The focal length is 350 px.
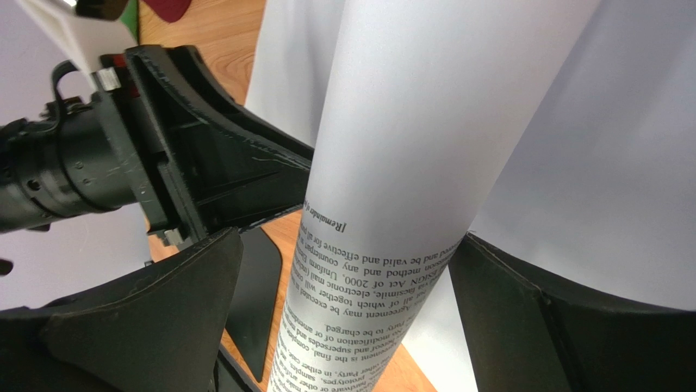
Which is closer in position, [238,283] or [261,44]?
[261,44]

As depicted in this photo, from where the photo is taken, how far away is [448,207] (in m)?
0.10

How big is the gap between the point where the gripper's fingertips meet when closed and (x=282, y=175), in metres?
0.06

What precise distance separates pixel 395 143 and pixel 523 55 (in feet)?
0.12

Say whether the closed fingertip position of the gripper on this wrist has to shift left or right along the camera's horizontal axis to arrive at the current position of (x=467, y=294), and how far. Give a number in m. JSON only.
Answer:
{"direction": "right", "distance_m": 0.044}

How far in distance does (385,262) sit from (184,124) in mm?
123

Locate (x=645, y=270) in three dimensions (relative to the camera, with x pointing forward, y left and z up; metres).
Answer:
(0.123, -0.107, -0.027)

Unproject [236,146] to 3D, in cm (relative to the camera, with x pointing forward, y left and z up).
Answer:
(18.2, 5.5, 2.5)

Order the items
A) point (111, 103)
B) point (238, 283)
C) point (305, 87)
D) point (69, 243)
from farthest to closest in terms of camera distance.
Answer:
1. point (69, 243)
2. point (238, 283)
3. point (305, 87)
4. point (111, 103)

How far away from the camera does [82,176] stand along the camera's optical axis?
0.18 m

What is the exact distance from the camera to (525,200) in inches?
5.85

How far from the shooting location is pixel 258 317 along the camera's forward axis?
1.271ft

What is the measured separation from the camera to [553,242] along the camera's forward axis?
0.14 meters

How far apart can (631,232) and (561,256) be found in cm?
2.6

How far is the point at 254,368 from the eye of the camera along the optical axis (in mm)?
432

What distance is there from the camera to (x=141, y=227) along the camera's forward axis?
0.80m

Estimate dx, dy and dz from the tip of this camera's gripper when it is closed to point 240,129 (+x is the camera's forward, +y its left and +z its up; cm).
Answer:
(3.0, 5.2, 5.1)

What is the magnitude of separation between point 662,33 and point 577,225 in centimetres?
6.8

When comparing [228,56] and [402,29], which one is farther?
[228,56]

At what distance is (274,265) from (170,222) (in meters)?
0.16

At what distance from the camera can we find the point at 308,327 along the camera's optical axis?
12.6 cm

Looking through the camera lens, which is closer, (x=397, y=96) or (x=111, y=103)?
(x=397, y=96)

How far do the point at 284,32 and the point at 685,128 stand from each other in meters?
0.23

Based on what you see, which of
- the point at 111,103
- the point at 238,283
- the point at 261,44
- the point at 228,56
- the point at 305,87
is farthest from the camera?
the point at 238,283

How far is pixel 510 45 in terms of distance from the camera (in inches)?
3.06

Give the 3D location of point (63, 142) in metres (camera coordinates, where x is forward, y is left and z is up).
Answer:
(0.177, 0.142, 0.026)

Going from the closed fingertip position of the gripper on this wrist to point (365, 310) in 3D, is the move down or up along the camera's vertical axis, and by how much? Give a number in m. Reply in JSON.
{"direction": "down", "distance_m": 0.021}
